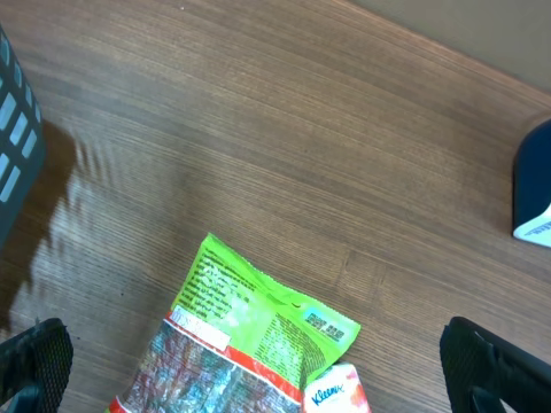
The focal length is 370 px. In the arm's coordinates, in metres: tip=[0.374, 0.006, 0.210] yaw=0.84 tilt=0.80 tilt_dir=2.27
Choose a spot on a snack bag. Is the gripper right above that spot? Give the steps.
Snack bag: pixel (250, 339)
Going straight down, the gripper lands at: (218, 337)
Offset right in the picture ≈ 0.023 m
Offset up in the picture ≈ -0.001 m
Picture right, in the arm's axes = (cos(yaw), sin(yaw)) = (cos(0.84), sin(0.84)) = (0.667, 0.745)
Picture up, in the arm's axes = (-sin(yaw), cos(yaw)) = (-0.745, 0.667)
Move = offset right × picture right + offset up × picture up = 0.023 × (0.667, 0.745) + (-0.001) × (-0.745, 0.667) = (0.016, 0.016) m
New position = tip + move = (0.374, 0.006) + (0.016, 0.016) = (0.390, 0.022) m
Length of the move = √(0.016² + 0.016²) = 0.023 m
Lined up (within 0.02 m)? 0.023 ≥ 0.02, so no
